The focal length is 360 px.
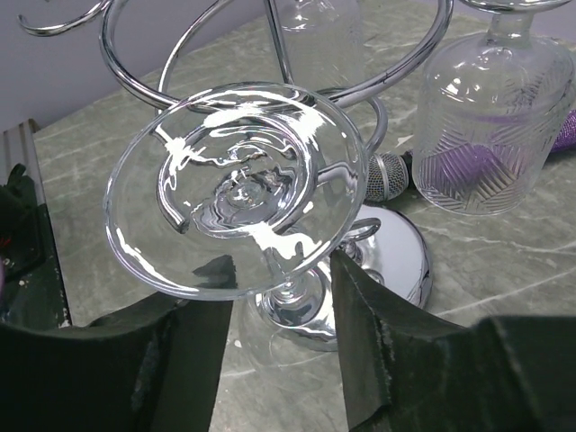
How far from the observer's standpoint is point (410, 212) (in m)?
0.359

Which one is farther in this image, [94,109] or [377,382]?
[94,109]

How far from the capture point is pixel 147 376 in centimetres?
6.4

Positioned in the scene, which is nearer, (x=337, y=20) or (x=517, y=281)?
(x=337, y=20)

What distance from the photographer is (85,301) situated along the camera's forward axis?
1.236 ft

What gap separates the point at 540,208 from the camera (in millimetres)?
331

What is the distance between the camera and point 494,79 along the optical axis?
154 millimetres

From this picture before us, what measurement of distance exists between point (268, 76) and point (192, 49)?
241 mm

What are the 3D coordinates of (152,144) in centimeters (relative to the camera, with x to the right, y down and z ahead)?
(-4.2, -2.1, 10.4)

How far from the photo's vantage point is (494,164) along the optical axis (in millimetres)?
169

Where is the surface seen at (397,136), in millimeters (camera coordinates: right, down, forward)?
(126, -95, 433)

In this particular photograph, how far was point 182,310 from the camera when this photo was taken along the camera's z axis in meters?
0.085

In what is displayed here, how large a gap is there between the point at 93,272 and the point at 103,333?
395 millimetres

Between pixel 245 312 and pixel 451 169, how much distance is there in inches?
8.88

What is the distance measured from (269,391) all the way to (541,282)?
0.786ft

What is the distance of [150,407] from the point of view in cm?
6.9

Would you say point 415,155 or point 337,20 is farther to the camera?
point 337,20
